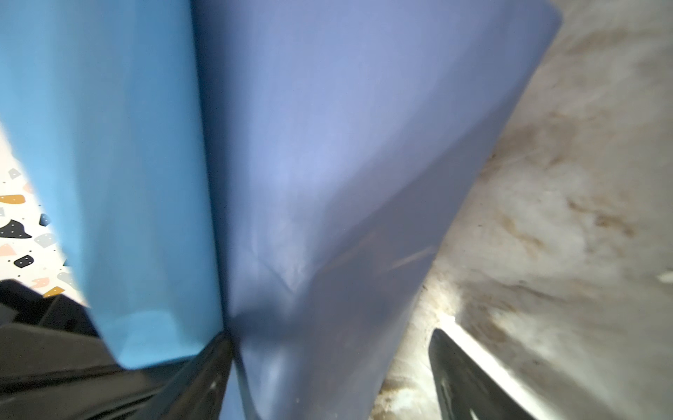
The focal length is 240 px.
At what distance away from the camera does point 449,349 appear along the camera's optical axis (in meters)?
0.080

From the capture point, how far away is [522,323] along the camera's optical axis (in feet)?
0.286

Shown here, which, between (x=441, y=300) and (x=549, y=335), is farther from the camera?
(x=441, y=300)

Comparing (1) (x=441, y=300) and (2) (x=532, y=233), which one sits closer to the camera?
(2) (x=532, y=233)

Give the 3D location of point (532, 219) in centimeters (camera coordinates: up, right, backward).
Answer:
(-0.4, 7.1, -8.3)

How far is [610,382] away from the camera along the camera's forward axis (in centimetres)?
7.3

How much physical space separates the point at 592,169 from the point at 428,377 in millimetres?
103

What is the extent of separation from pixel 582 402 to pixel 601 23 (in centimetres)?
11.1

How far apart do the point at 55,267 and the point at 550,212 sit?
2.844 feet

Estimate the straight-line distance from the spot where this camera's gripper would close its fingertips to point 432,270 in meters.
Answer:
0.055

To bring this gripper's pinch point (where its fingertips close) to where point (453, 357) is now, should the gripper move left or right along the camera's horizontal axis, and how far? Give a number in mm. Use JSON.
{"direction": "right", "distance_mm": 41}

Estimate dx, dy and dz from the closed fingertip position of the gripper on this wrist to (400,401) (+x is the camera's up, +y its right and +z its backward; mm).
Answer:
(-47, 38, -32)

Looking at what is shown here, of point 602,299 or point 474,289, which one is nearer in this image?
point 602,299

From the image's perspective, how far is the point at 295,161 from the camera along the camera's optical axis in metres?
0.057

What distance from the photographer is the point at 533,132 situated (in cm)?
8.1

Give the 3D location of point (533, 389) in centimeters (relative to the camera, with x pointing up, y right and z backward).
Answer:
(-6.2, 7.4, -8.6)

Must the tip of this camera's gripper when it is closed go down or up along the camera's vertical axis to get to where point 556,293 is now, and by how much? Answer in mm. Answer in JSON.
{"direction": "up", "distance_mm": 23}

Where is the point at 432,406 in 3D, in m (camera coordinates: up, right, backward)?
(-0.090, 0.048, -0.114)

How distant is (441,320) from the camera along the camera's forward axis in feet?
0.356

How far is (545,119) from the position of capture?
7.9 cm

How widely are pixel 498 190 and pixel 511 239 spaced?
0.017 metres

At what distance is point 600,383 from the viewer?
0.243 feet

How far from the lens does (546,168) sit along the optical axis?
0.261 ft

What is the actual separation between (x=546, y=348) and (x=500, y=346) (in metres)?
0.014
